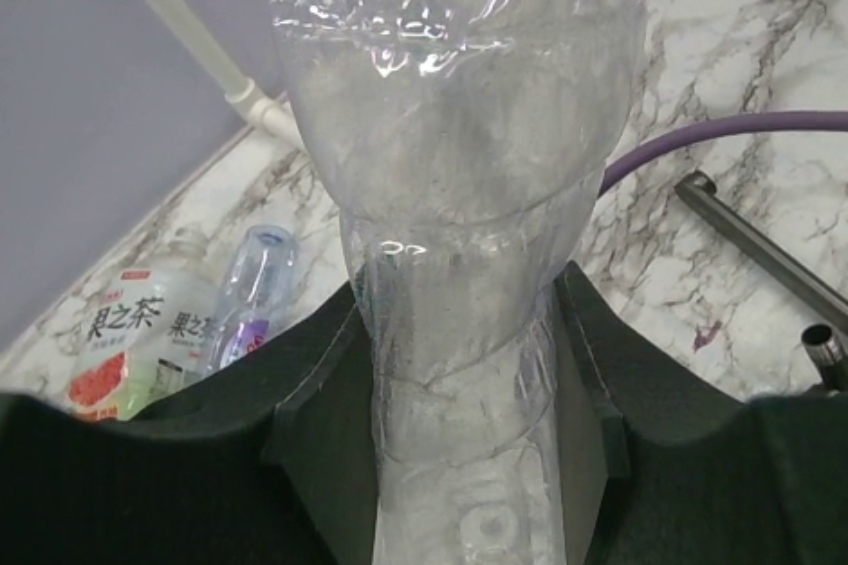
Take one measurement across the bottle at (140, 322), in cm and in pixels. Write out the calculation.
True span: about 8.3 cm
Endpoints: (97, 310), (203, 341)
Span in the image = sqrt((203 - 97)^2 + (341 - 310)^2) = 110 px
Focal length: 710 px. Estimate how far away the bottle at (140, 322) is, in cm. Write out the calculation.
Depth = focal length * true span / span in the image = 710 * 8.3 / 110 = 53.6 cm
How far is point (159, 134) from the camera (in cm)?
69.5
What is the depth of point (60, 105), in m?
0.619
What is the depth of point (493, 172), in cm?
11.3
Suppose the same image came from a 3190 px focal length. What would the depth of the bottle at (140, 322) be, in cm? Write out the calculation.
Depth = focal length * true span / span in the image = 3190 * 8.3 / 110 = 240.7 cm
